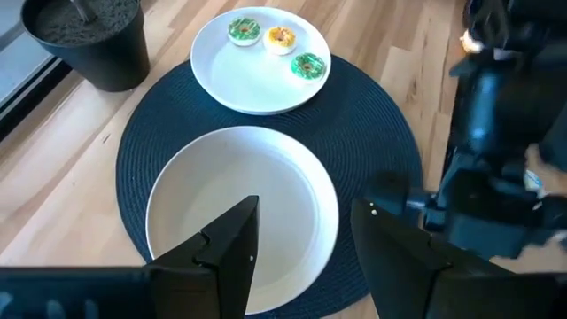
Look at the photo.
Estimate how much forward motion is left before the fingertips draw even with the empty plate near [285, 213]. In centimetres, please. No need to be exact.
19 cm
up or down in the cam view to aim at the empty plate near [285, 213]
down
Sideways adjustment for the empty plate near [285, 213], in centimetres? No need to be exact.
left by 1 cm
